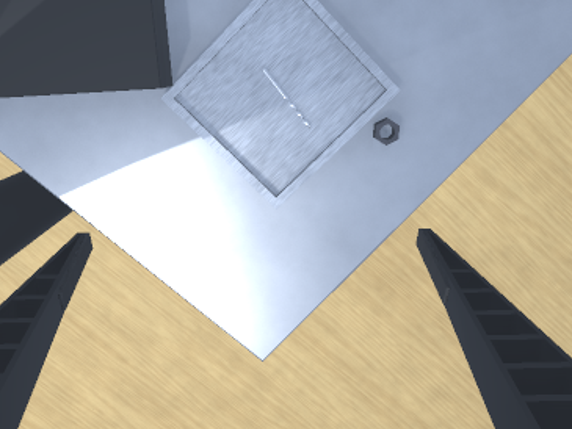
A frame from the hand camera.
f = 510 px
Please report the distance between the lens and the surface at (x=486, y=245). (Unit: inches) 44.7 inches
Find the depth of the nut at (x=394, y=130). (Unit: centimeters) 41.8 centimeters
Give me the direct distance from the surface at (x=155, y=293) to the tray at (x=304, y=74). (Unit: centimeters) 84.5 centimeters
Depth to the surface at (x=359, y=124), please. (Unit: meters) 0.412 meters
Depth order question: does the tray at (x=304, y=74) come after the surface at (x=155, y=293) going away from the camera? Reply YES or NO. NO
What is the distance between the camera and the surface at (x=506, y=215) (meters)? 1.118 meters
